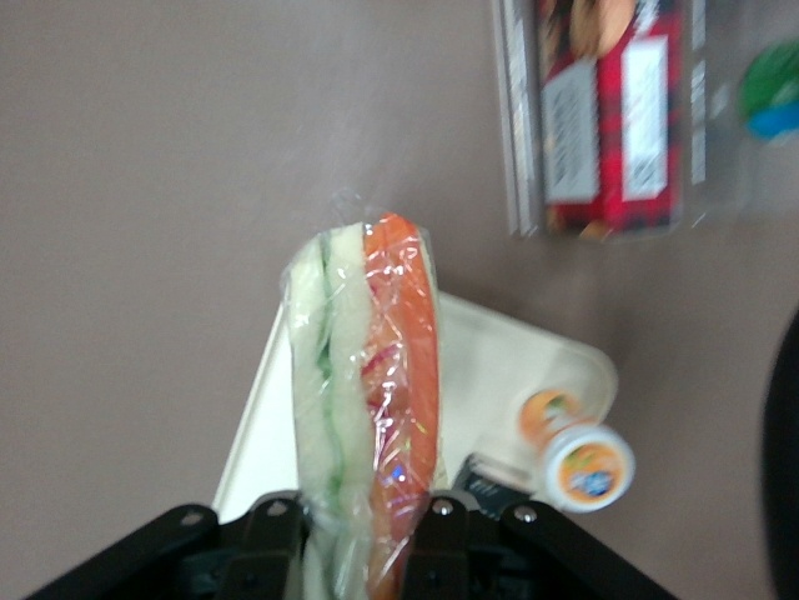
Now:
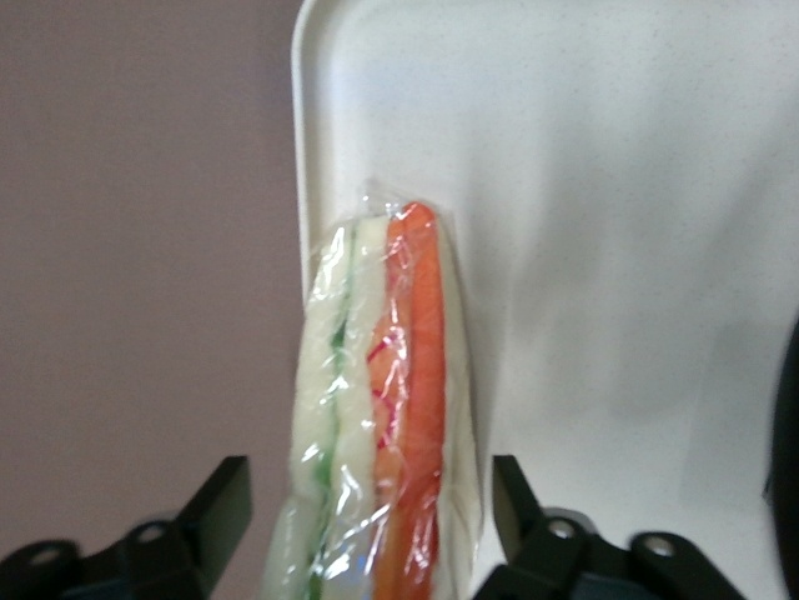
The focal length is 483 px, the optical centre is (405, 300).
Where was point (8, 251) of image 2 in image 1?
[72, 300]
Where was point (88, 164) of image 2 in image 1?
[151, 275]
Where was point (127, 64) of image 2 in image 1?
[198, 240]
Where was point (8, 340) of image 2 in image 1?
[43, 348]
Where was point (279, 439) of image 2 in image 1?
[207, 446]
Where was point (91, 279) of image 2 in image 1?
[124, 331]
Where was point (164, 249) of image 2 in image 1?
[179, 331]
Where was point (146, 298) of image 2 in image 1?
[156, 352]
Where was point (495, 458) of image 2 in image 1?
on the gripper
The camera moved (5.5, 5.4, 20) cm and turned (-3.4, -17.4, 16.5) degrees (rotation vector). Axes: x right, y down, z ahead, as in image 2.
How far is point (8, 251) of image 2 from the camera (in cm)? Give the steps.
Same point in image 1: (72, 300)
Lens distortion: small
With the camera's turn undone = (72, 300) rotated by (3.4, 17.4, -16.5) degrees = (262, 336)
Disparity in x = 262 - 8 = 254 px
Pixels from centre = 262 - 405 = -143 px
Depth = (focal length * move right - pixels from centre * move ahead) / disparity = (483 * 5.5 - (-143) * 20) / 254 = (2656.5 - (-2860)) / 254 = 5516.5 / 254 = 21.7 cm
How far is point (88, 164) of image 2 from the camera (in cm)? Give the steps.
Same point in image 1: (151, 275)
Lens distortion: small
With the camera's turn undone = (151, 275) rotated by (3.4, 17.4, -16.5) degrees = (314, 297)
Disparity in x = 314 - 88 = 226 px
Pixels from centre = 314 - 405 = -91 px
Depth = (focal length * move right - pixels from centre * move ahead) / disparity = (483 * 5.5 - (-91) * 20) / 226 = (2656.5 - (-1820)) / 226 = 4476.5 / 226 = 19.8 cm
